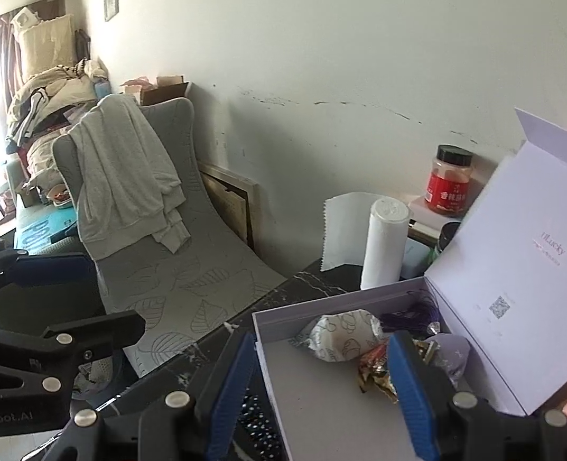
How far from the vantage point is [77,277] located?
0.181 metres

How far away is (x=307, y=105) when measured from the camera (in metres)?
0.712

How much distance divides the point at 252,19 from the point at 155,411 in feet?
2.900

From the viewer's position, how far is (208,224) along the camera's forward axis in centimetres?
100.4

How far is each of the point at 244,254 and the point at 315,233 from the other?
0.248m

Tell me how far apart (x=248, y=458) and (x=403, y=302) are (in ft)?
0.898

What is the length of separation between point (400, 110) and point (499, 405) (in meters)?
0.503

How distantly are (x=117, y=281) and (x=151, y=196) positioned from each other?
25.7cm

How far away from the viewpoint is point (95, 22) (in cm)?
178.3

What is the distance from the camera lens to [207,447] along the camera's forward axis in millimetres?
66

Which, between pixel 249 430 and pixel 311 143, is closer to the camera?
pixel 249 430

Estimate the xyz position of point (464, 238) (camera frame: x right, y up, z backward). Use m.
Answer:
(0.220, -0.008, -0.353)

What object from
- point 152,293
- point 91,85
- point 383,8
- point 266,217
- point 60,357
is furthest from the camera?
point 91,85

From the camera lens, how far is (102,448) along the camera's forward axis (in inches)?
2.31

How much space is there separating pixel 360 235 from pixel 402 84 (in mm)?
301

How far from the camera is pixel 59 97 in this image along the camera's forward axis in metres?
1.724

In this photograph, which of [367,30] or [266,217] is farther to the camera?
[266,217]

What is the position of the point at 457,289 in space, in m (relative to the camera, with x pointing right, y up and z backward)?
(0.203, -0.068, -0.338)

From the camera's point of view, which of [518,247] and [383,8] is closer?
[518,247]

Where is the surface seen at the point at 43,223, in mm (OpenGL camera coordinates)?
(-1301, 59, -1398)

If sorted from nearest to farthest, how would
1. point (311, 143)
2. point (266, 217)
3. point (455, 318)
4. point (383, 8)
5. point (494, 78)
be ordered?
point (455, 318)
point (494, 78)
point (383, 8)
point (311, 143)
point (266, 217)

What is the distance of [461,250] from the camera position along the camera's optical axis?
0.352 meters

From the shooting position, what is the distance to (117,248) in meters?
0.832
